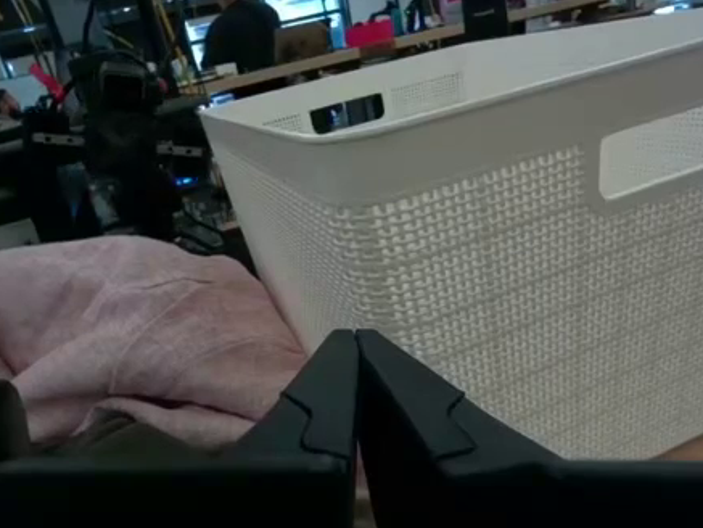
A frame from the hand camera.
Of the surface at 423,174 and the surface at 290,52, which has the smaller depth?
surface at 423,174

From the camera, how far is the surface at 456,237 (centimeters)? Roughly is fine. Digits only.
19

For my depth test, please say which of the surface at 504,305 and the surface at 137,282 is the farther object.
surface at 137,282

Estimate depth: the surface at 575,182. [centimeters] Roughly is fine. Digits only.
20

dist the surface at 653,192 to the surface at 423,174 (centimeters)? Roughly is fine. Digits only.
10

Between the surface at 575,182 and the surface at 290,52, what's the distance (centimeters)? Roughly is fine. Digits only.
225

